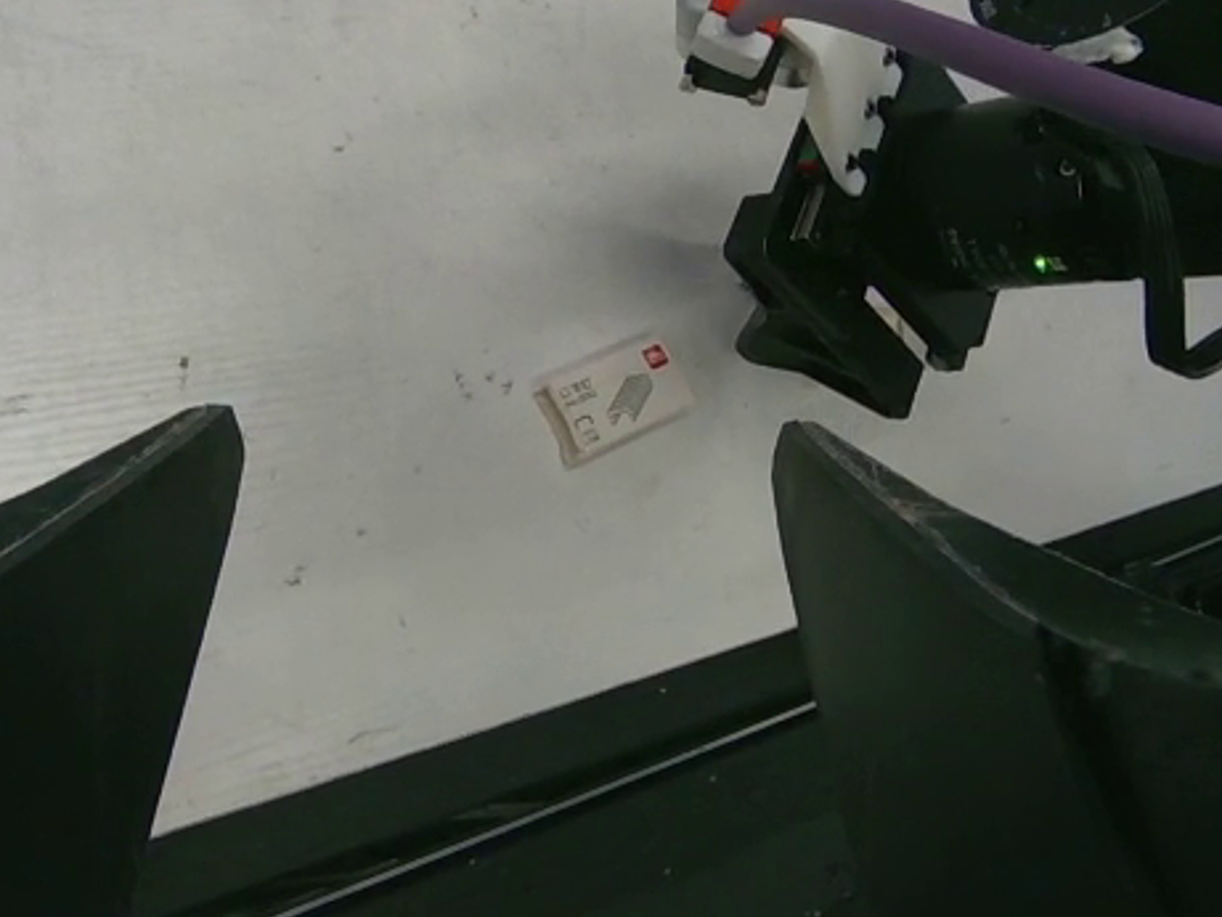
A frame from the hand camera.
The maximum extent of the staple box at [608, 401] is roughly 5.3 centimeters.
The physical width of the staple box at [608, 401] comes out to 3.4 centimeters.
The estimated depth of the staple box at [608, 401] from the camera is 38.0 centimeters.
